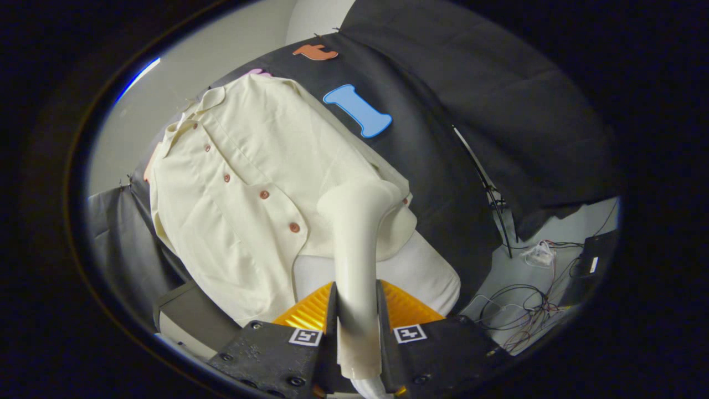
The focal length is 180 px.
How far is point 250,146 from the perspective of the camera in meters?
0.252

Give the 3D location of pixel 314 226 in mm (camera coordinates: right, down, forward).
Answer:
(-60, 32, 243)

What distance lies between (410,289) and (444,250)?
1.924 feet

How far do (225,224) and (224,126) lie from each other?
0.220 metres

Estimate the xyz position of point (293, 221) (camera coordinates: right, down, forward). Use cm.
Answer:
(-9.0, 2.4, 24.0)

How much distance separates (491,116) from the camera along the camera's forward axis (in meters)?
0.491

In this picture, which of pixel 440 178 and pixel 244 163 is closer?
pixel 244 163

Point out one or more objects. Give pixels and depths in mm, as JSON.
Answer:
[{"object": "dark cloth", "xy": [471, 111], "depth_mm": 567}, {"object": "cream shirt", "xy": [238, 183], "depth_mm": 237}, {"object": "steamer", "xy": [354, 249], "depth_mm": 139}]

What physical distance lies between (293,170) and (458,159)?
2.463 ft

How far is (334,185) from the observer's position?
0.823 ft

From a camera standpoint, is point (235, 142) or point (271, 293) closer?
point (271, 293)

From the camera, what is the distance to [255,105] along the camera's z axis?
0.264m

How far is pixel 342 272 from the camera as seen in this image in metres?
0.131

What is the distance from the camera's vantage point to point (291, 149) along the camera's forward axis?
258mm

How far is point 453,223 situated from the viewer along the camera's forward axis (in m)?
0.713

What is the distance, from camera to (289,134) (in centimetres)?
26.1

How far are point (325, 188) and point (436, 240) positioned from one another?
24.53 inches

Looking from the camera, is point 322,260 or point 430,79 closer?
point 322,260
